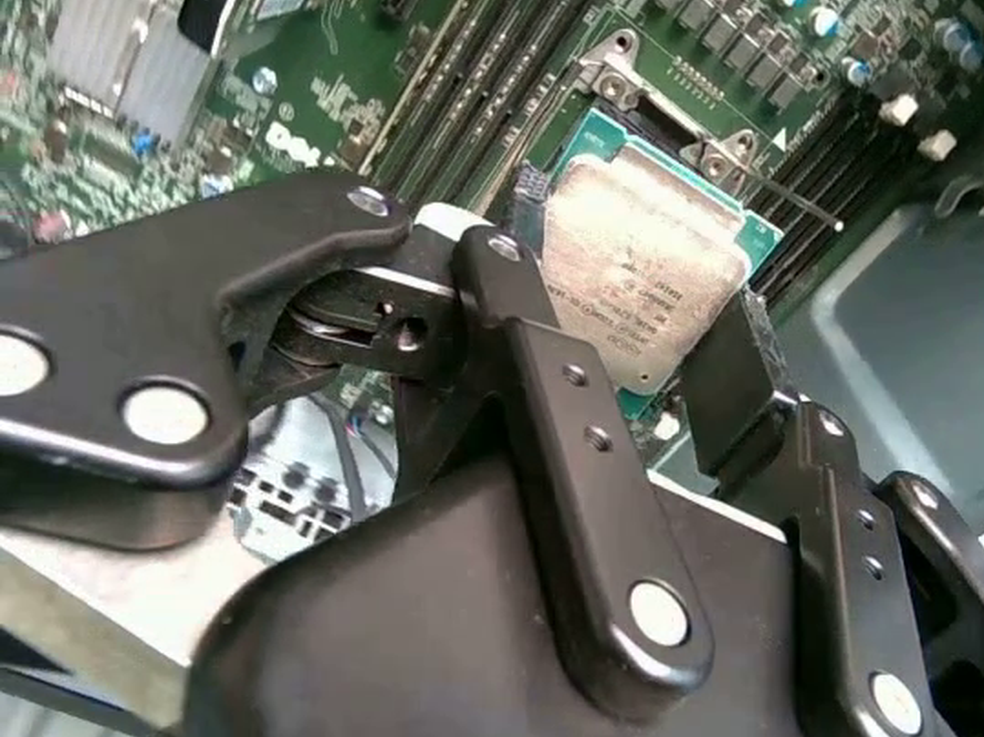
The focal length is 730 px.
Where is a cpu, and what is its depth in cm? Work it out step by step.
Position in the image: (643, 289)
Opposite edges: (545, 199), (715, 319)
Apparent size = √((715 − 545)² + (319 − 199)²) = 208 px
Physical size ≈ 4.4 cm
Depth = focal length × physical size / apparent size = 730 × 4.4 / 208 = 15.4 cm
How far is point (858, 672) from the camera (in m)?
0.073
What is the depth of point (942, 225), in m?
0.258
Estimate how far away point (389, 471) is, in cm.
36.2
